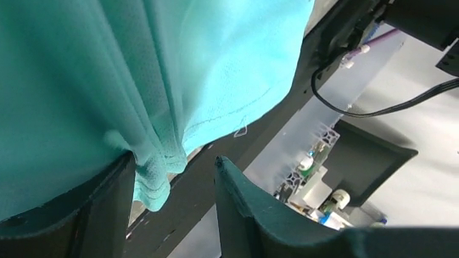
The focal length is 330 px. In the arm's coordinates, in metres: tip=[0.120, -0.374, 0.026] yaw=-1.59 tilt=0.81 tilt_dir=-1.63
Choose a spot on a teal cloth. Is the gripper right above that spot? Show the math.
Teal cloth: at (81, 40)
Spot straight below the gripper: (160, 151)
Offset right in the image ≈ -0.016 m
Offset up in the image ≈ 0.067 m
Image right, in the arm's axes = (cos(yaw), sin(yaw)) = (cos(-1.59), sin(-1.59)) = (-0.019, -1.000)
Image up, in the arm's axes = (-sin(yaw), cos(yaw)) = (1.000, -0.019)
Move = offset right × image right + offset up × image up = -0.016 × (-0.019, -1.000) + 0.067 × (1.000, -0.019) = (0.067, 0.015) m
Goal = tip + move = (0.120, -0.374) + (0.067, 0.015) = (0.187, -0.359) m
Length of the move = √(0.067² + 0.015²) = 0.069 m
Lined up (within 0.02 m)? 0.069 ≥ 0.02, so no
